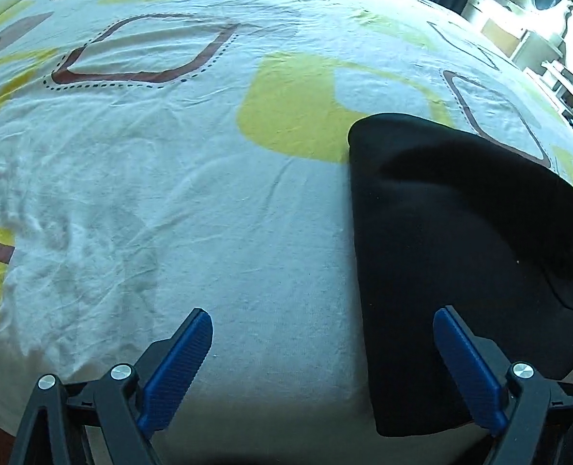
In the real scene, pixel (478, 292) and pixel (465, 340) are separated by 3 inches, point to point.
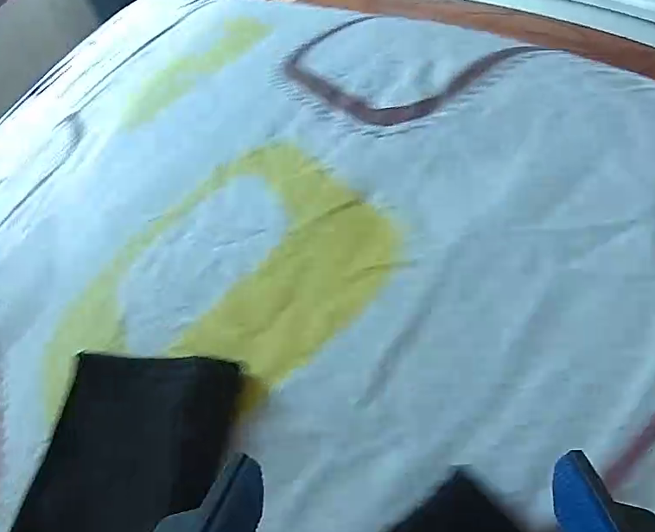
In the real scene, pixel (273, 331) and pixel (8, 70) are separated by 122 inches, point to point.
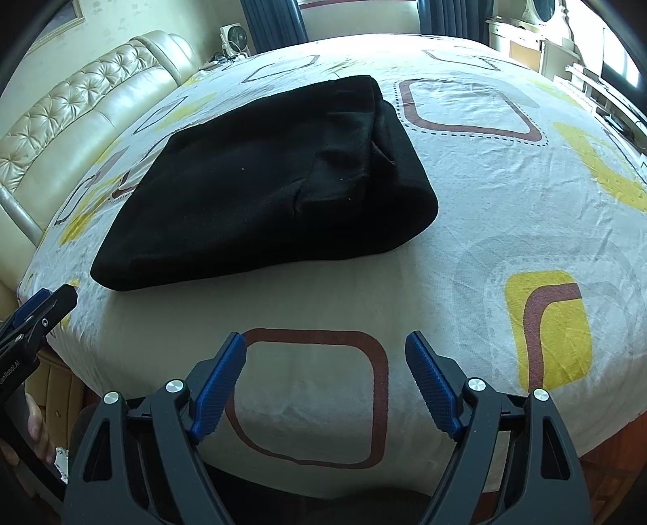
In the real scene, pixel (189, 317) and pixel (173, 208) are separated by 4 inches, point to point.
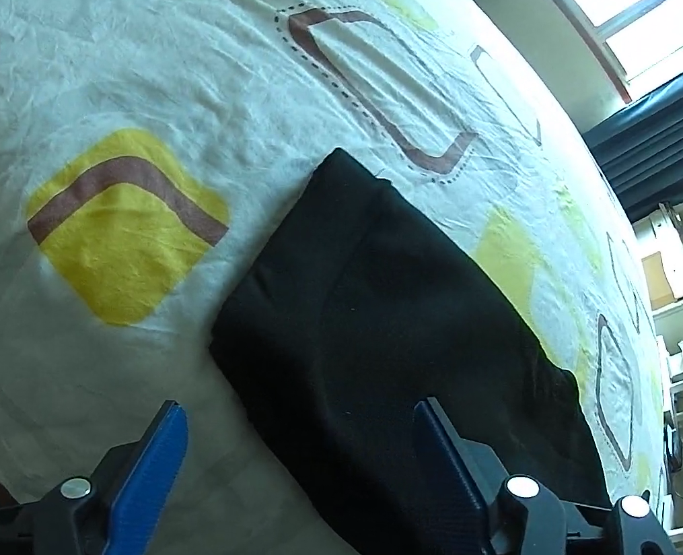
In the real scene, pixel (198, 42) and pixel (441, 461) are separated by 11 inches, point to point.
